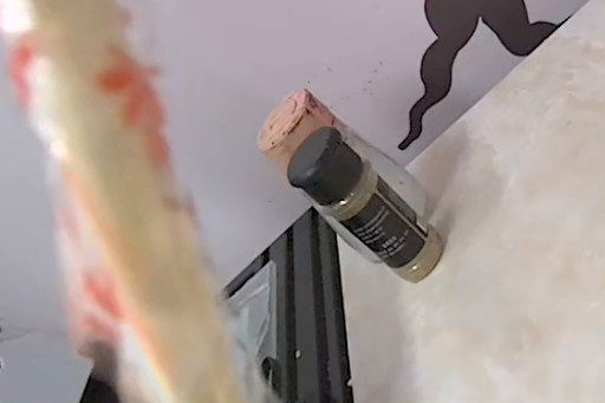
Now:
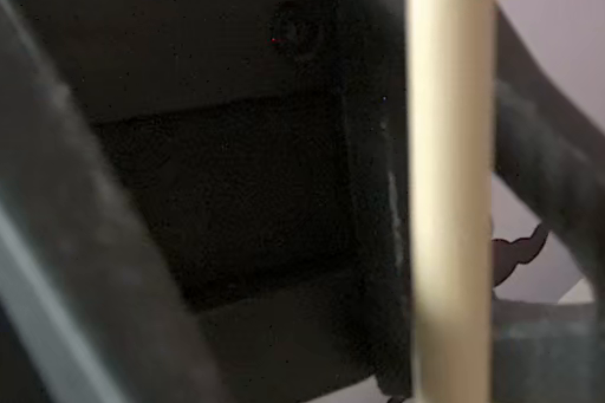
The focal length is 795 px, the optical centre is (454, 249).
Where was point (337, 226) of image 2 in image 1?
out of view
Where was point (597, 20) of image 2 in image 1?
out of view
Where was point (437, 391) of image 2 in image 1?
moved
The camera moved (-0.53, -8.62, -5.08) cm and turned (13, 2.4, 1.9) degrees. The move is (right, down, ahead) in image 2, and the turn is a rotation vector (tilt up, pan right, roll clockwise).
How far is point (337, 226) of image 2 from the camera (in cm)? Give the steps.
Match in image 1: out of view, so can't triangulate
Depth ≈ 13.6 cm
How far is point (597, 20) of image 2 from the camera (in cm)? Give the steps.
Match in image 1: out of view, so can't triangulate
Depth ≈ 63.9 cm
